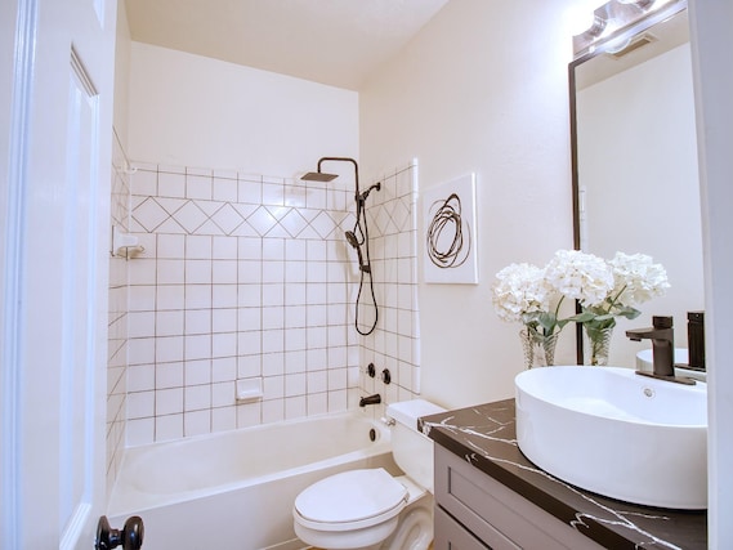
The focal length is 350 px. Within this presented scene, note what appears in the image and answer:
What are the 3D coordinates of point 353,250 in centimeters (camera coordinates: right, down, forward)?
(-10, -17, 250)

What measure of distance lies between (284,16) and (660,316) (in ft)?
6.69

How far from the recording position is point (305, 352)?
2.36 m

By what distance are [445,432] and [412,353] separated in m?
1.05

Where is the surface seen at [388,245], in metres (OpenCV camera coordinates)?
(0.13, -0.19, 2.19)

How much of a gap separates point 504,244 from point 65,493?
1.41 m

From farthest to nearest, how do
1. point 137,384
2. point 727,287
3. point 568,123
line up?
point 137,384, point 568,123, point 727,287

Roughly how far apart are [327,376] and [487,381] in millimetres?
1258

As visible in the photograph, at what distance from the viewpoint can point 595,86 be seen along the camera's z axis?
3.64 ft

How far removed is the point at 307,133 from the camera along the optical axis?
7.88 feet

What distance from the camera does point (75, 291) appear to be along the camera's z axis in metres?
0.49

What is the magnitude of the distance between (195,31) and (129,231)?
44.9 inches

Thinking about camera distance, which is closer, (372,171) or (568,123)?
(568,123)

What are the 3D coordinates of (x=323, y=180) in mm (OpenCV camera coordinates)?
(-294, -640, 2380)

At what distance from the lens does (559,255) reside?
1.00 meters

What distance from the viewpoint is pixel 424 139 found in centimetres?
187

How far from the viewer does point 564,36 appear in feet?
3.91

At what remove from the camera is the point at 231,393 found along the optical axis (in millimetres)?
2139

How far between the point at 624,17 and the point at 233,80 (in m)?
2.02

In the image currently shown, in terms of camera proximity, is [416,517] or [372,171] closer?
[416,517]

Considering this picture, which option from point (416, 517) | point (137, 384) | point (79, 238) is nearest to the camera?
point (79, 238)

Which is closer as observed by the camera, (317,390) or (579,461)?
(579,461)

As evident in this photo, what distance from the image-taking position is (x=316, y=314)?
2404 mm
